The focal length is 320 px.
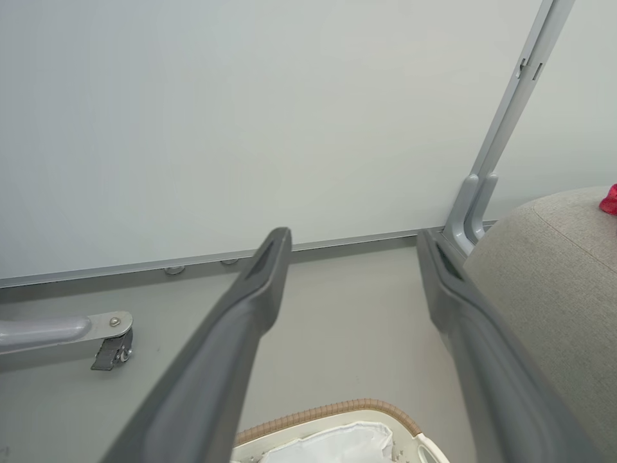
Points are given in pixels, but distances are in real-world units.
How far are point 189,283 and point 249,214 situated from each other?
8.41 inches

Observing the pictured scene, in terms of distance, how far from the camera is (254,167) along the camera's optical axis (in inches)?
22.03

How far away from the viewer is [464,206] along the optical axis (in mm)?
761

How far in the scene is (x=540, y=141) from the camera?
0.716 metres

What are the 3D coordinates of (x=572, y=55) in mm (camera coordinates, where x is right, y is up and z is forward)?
(571, 382, 584)

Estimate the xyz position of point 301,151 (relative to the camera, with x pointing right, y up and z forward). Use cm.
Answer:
(-1.2, 14.5, 56.5)

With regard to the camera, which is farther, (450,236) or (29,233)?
(450,236)

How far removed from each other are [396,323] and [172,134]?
1.784ft

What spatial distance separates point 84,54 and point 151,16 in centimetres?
9.5

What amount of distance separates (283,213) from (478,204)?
52.1cm

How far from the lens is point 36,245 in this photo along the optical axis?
53.8 centimetres

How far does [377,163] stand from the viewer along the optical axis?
2.057ft

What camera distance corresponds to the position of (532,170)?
2.558ft

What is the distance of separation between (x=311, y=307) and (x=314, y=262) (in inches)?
5.31

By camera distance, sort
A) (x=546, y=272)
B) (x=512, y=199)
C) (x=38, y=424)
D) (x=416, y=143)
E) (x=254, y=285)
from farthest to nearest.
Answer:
(x=512, y=199) > (x=416, y=143) > (x=38, y=424) > (x=546, y=272) > (x=254, y=285)

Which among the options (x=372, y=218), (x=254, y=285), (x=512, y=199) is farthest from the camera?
(x=512, y=199)

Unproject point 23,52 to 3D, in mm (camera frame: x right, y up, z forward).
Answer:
(-337, 211, 379)

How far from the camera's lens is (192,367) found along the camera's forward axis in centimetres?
6.6

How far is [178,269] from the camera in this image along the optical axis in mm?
715

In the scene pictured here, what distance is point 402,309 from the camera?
68.0 cm

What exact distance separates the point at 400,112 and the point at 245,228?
0.375 meters

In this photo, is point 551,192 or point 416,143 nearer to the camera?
point 416,143
